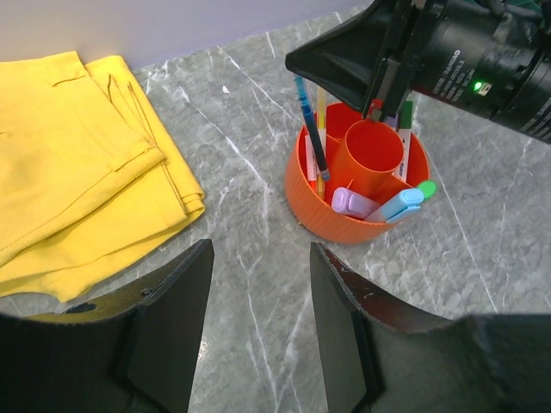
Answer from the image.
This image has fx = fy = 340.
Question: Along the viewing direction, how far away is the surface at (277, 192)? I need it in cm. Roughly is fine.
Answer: 43

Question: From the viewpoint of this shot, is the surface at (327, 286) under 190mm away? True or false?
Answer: true

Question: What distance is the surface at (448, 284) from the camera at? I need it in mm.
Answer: 407

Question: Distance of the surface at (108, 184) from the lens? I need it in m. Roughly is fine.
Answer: 0.37

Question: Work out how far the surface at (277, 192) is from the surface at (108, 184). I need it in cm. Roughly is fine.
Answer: 20

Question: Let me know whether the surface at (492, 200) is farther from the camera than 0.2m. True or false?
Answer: true

